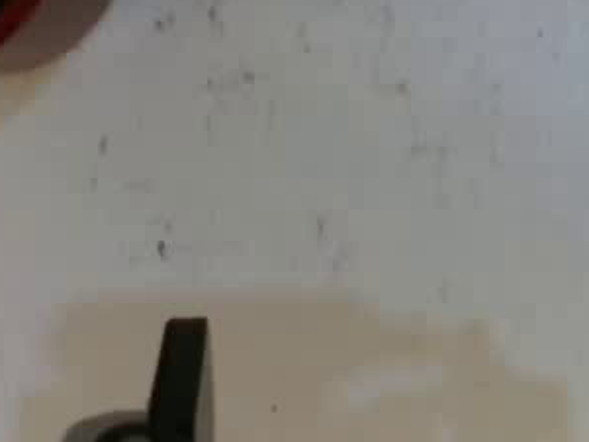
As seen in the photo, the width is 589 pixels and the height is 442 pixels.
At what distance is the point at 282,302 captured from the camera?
1.181ft

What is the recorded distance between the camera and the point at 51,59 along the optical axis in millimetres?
361

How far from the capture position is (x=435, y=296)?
0.356 m

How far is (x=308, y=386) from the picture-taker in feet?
1.185

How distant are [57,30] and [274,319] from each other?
11.1 centimetres

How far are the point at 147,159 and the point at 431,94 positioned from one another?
3.47 inches

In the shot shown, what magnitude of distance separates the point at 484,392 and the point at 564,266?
4.4 cm

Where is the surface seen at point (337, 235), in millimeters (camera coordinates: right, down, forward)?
(13, 4, 357)

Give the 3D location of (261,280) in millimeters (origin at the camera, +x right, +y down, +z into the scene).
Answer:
(-10, 18, 360)

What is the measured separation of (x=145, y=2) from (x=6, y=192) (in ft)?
0.240

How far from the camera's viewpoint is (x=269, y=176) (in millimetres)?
357

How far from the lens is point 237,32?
0.355 metres

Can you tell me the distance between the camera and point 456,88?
1.153ft

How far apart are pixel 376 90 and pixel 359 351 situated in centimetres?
7.8

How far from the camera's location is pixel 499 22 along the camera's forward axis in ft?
1.145

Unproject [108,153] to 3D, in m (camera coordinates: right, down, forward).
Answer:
(-0.057, -0.021, 0.361)

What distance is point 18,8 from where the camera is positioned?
0.902 ft

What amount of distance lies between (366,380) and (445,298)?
34 mm
